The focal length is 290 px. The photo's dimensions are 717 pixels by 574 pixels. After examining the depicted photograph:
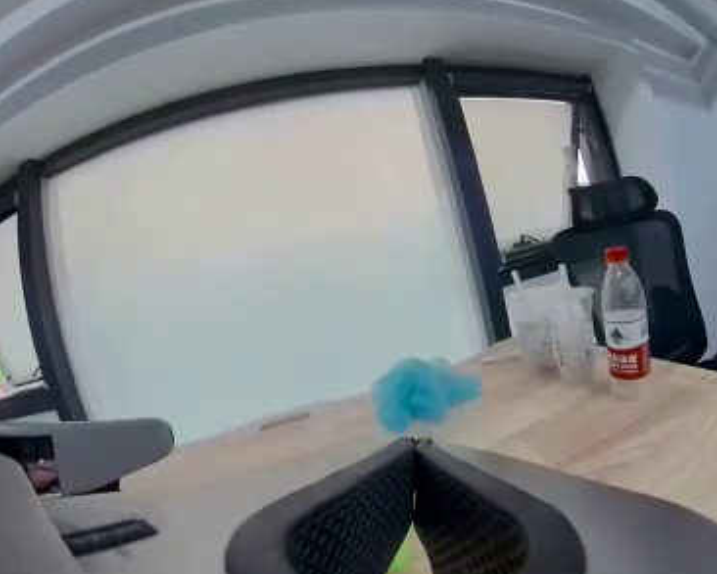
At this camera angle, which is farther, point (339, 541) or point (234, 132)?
point (234, 132)

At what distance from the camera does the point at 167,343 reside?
980 mm

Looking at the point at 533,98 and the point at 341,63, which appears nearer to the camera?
the point at 341,63

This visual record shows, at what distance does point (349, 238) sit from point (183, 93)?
0.786 m

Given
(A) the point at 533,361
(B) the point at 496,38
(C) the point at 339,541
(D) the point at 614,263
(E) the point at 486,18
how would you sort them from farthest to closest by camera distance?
(B) the point at 496,38
(E) the point at 486,18
(A) the point at 533,361
(D) the point at 614,263
(C) the point at 339,541

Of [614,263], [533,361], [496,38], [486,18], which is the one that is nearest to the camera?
[614,263]

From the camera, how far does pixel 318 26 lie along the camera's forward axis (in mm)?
725

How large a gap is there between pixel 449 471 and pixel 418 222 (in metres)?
1.041

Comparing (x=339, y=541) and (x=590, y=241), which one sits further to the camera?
(x=590, y=241)

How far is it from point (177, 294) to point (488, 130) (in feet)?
4.667

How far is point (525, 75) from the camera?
3.316 ft

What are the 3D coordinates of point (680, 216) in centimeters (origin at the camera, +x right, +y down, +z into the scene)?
(143.2, -33.5, 83.0)

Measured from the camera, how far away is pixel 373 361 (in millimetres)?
1050

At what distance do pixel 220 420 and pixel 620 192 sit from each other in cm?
162.4

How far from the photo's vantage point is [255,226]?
1.004m

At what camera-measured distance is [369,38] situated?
81.2cm

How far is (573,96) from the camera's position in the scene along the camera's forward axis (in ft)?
3.570

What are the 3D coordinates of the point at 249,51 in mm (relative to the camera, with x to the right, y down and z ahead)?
(-366, -718, 775)

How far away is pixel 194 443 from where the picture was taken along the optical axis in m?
0.623

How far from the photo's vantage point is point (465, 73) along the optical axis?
97.9 centimetres

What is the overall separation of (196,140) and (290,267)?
1.917 ft

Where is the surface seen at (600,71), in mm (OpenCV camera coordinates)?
(1152, -1111, 964)

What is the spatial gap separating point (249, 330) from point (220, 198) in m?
0.460
